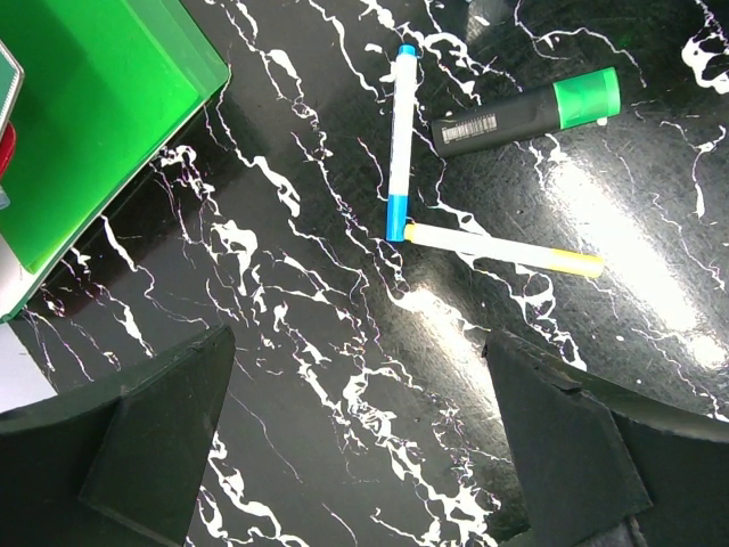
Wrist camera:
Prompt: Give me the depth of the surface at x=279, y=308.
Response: 332mm

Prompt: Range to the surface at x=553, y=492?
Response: 99mm

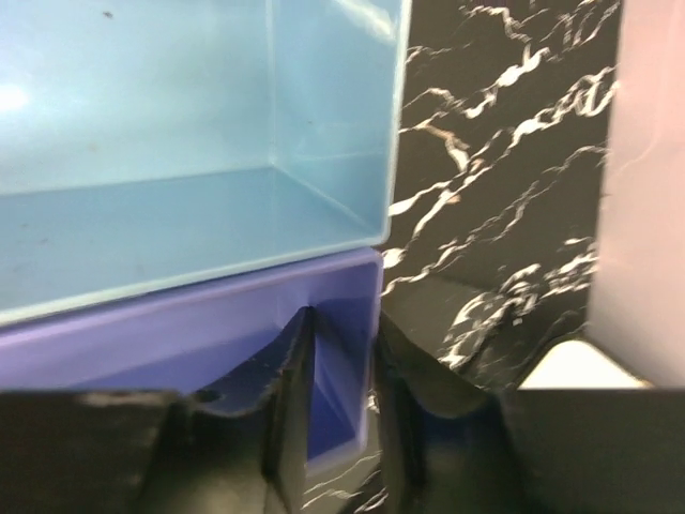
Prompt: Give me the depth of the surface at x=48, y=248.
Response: 97mm

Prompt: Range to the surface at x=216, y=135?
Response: 145mm

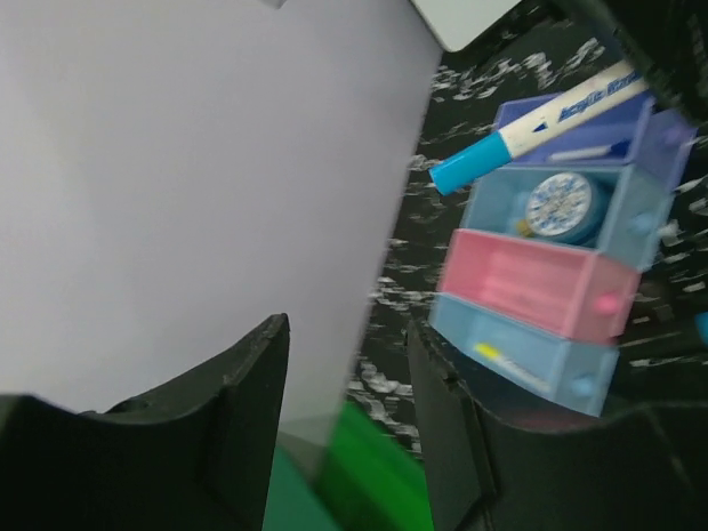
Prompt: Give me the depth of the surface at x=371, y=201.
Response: 716mm

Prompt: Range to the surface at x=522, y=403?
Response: 78mm

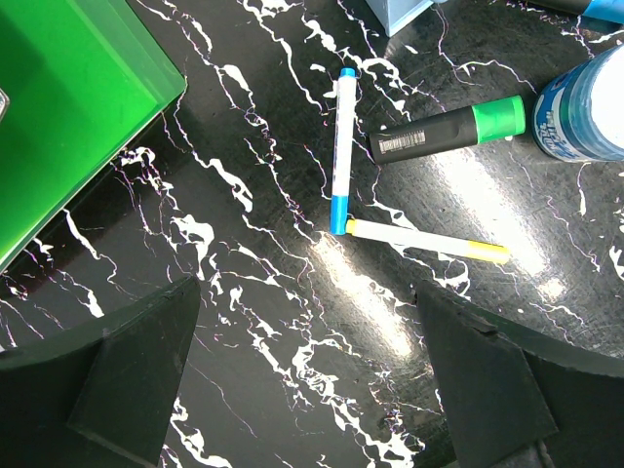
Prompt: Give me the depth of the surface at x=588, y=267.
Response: 282mm

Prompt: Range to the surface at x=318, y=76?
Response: 287mm

